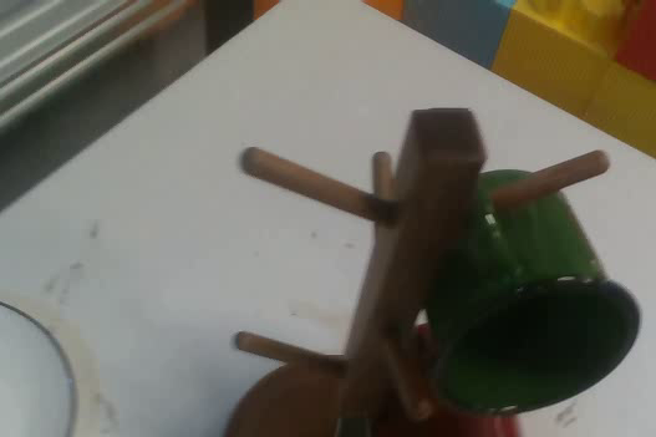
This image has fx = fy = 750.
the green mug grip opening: 74 mm
